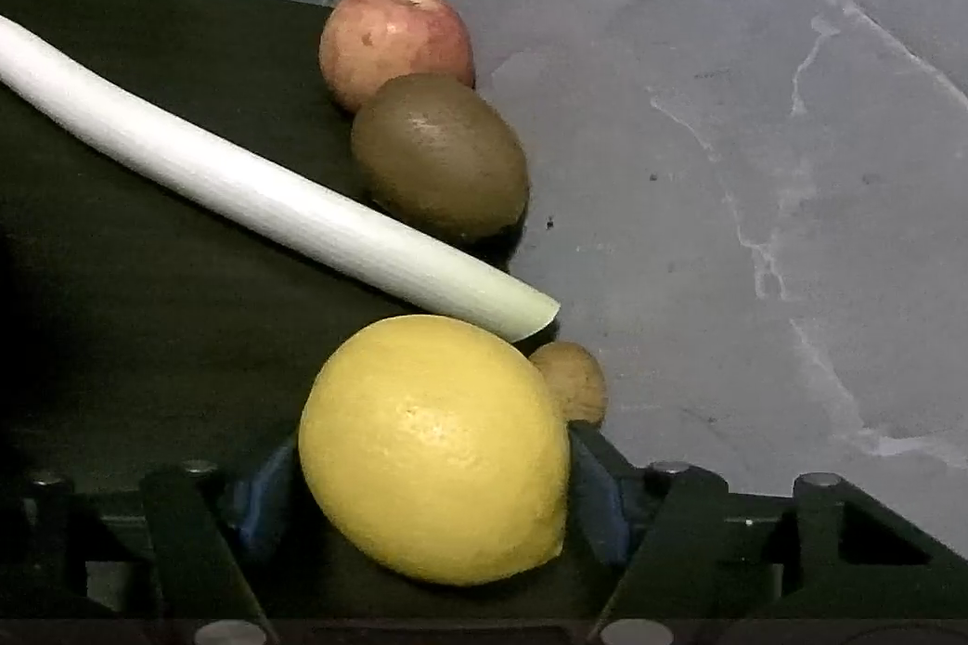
What's the grasp width for the lemon?
5.2 cm.
Find the depth of the lemon.
11.5 cm.
